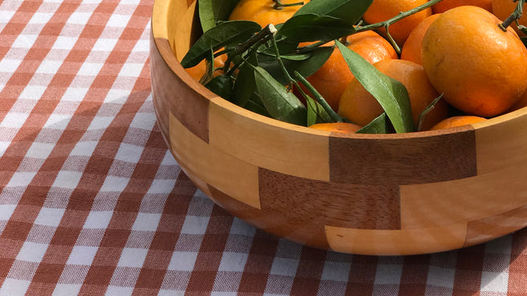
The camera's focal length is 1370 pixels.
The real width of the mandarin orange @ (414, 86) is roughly 57 mm.
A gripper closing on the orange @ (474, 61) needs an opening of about 65 mm.
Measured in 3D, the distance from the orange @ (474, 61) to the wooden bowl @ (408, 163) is 79 mm.
